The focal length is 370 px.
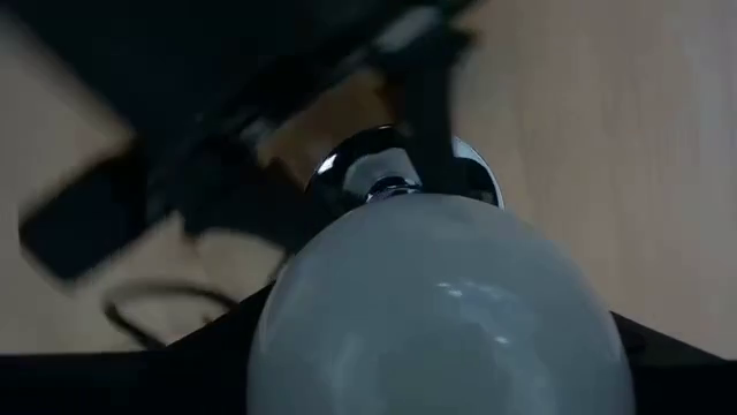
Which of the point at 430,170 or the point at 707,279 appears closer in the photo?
the point at 430,170

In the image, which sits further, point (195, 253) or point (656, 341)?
point (195, 253)

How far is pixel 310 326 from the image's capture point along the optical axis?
0.058 meters

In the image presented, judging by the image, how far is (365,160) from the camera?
6.25 inches

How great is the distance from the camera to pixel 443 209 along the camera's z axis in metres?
0.064

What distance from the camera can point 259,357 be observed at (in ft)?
0.206

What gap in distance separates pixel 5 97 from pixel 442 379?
9.59 inches

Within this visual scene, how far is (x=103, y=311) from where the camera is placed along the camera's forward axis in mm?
201

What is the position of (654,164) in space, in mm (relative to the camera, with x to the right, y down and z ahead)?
(141, -23, 185)

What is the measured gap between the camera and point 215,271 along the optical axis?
0.196 m

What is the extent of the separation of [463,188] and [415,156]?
0.023 metres

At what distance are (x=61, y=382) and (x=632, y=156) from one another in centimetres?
22.2

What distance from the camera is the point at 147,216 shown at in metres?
0.118

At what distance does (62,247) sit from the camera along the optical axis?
0.380 feet

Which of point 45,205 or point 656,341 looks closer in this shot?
point 656,341

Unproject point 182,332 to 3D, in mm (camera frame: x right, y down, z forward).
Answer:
(-104, 67, 202)

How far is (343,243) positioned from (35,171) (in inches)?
8.31

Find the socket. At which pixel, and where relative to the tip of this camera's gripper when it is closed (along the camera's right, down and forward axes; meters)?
(397, 173), offset (0.000, -0.034, 0.048)
